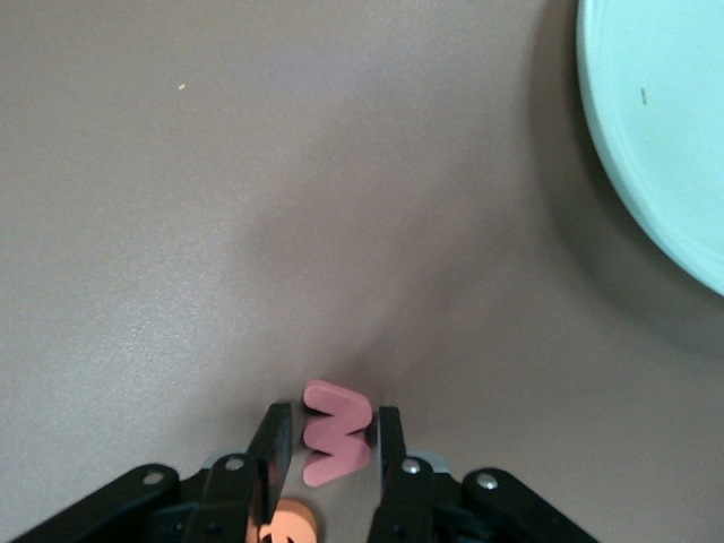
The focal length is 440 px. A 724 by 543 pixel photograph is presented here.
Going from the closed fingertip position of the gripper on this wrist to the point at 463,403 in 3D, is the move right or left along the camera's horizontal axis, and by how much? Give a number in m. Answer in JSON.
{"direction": "right", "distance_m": 0.048}

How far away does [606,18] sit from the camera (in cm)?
15.7

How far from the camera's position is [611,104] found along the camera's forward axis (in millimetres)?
158

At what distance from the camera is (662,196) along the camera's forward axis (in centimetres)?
16.0

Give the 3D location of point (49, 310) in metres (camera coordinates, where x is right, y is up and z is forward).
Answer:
(-0.110, -0.013, 0.151)

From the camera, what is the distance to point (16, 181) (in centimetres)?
15.0

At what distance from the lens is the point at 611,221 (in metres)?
0.17

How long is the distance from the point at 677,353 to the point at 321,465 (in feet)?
0.47

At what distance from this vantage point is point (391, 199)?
0.16m

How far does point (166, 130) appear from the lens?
153mm

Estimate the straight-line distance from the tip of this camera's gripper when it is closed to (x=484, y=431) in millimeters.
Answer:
56

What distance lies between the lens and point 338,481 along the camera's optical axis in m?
0.16

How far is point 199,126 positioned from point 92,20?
0.05 m

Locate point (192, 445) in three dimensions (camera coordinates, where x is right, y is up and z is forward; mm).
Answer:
(-62, -62, 156)

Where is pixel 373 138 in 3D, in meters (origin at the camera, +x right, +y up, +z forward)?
(0.003, 0.049, 0.159)

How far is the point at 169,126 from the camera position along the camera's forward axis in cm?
15.3

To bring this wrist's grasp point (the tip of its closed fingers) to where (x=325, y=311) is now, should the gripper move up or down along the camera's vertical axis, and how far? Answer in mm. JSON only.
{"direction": "up", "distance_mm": 46}

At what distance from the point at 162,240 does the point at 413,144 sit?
0.10m

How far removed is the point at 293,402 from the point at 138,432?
2.19 inches

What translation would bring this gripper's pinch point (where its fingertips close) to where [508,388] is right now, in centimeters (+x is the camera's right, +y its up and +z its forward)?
(6.5, 1.6, 0.1)

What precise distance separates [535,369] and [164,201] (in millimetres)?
149

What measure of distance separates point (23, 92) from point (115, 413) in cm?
11.6
